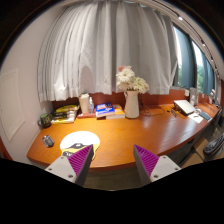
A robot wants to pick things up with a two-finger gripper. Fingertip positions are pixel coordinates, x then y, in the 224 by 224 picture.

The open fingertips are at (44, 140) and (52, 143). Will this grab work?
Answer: No

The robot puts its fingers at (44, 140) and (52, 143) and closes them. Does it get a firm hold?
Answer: No

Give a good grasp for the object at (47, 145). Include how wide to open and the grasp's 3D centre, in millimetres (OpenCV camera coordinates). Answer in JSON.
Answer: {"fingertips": [[44, 145], [52, 138]], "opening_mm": 82, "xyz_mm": [-396, 188, 408]}

